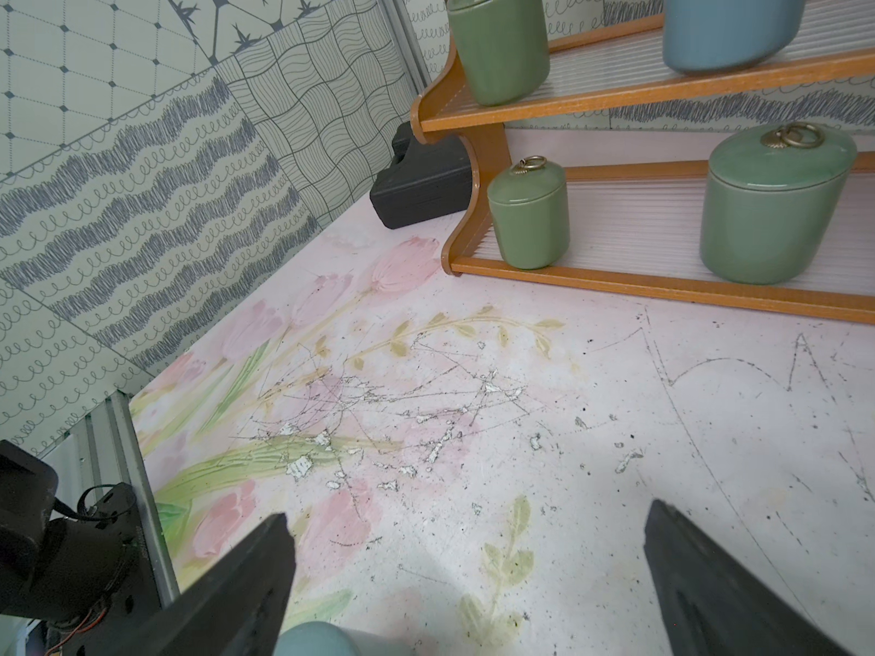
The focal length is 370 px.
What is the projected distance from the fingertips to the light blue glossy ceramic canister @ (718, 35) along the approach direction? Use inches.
8.0in in the pointing direction.
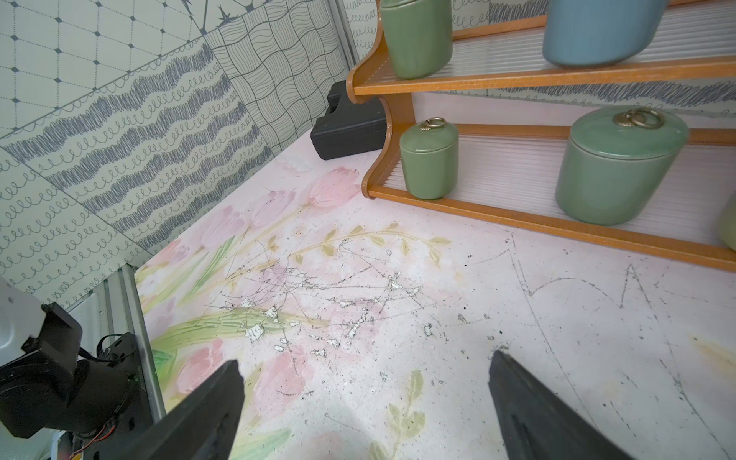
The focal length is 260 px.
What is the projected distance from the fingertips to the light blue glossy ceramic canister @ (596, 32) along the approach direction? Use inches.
6.9in in the pointing direction.
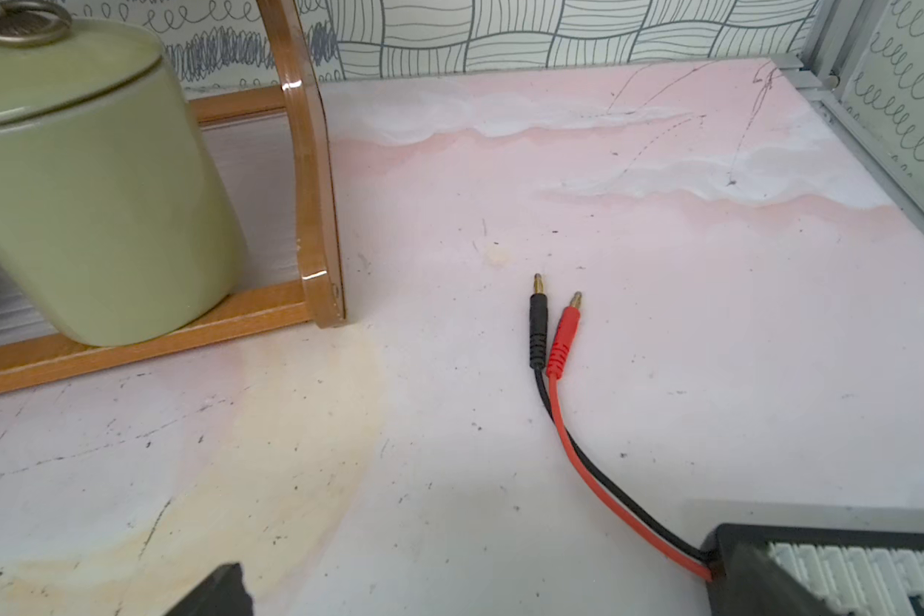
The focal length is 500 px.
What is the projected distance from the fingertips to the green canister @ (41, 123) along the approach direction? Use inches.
3.2in in the pointing direction.
